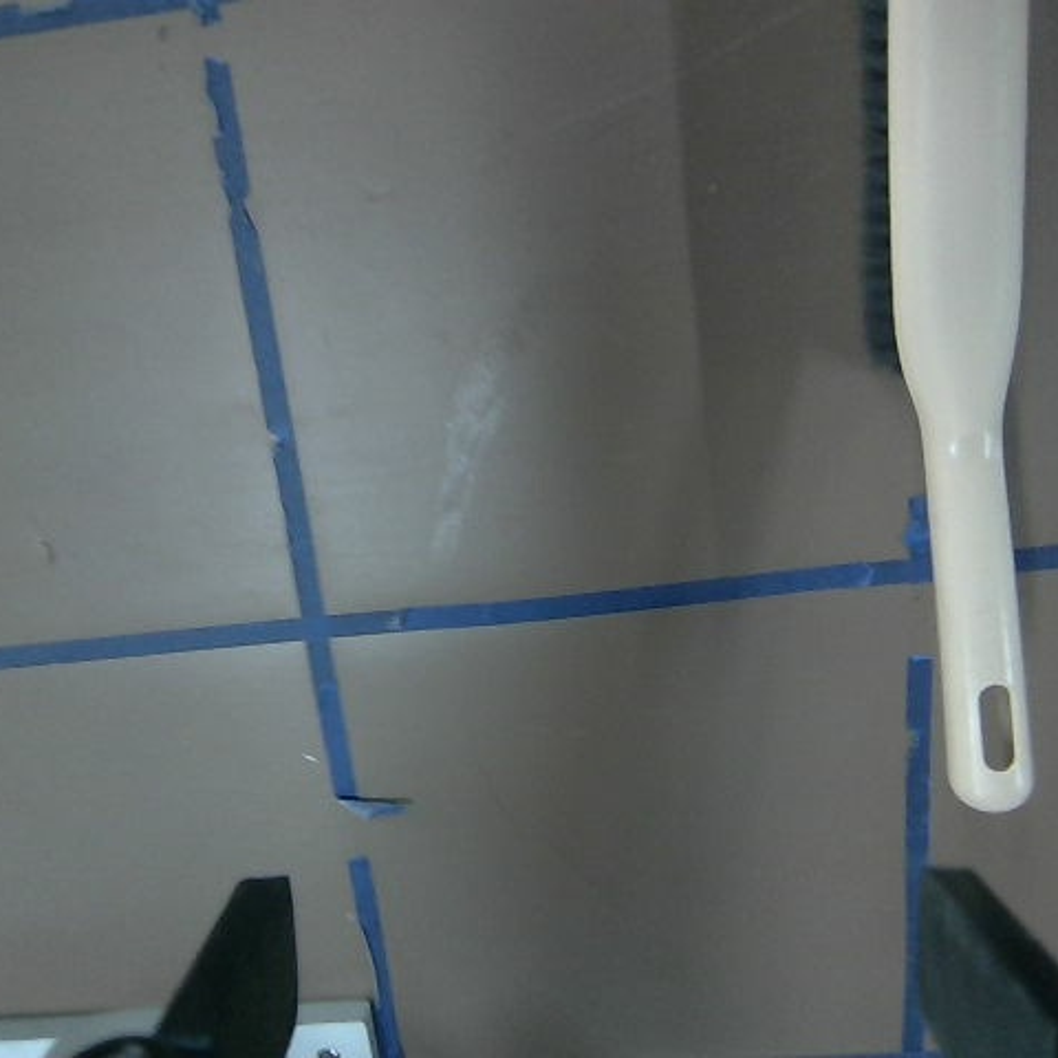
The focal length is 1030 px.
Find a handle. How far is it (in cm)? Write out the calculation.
Location: (970, 538)
Opposite edges: (960, 434), (994, 809)
Apparent span = √((994 − 960)² + (809 − 434)²) = 377 px
Actual span ≈ 12.8 cm
Depth = focal length × actual span ÷ apparent span = 1030 × 12.8 ÷ 377 = 35.0 cm
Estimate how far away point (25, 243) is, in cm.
37.1
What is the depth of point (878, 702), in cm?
41.8
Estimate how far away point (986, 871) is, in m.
0.445
